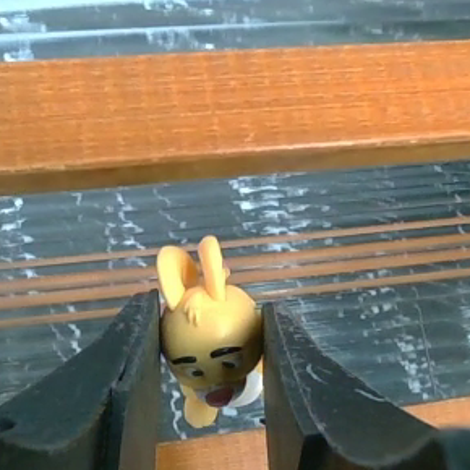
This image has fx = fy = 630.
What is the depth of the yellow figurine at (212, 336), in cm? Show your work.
True size ~ 3.7 cm
Endpoints: (184, 250), (235, 406)
Size in pixels = sqrt((235 - 184)**2 + (406 - 250)**2) = 164 px
Distance from the camera = focal length * true size / size in pixels = 630 * 3.7 / 164 = 14.2 cm
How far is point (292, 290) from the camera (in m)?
0.405
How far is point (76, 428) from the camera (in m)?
0.073
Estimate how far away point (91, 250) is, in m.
0.402
